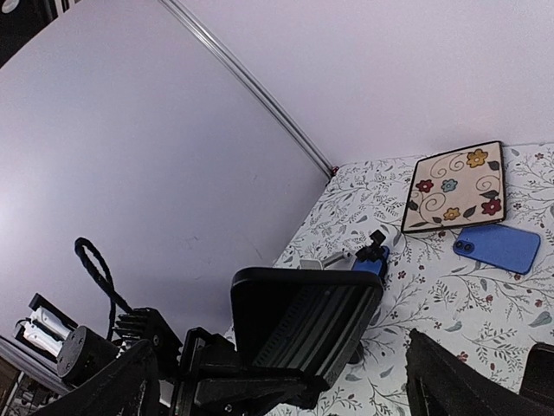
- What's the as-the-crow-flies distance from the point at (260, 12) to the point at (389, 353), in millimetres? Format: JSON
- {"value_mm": 750}
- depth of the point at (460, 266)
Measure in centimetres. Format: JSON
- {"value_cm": 40.8}
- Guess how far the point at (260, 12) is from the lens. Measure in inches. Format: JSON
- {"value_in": 23.6}
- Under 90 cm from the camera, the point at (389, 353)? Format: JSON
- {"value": true}
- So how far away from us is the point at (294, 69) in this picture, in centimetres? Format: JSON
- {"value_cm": 70.7}
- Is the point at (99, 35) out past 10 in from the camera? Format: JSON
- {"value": true}
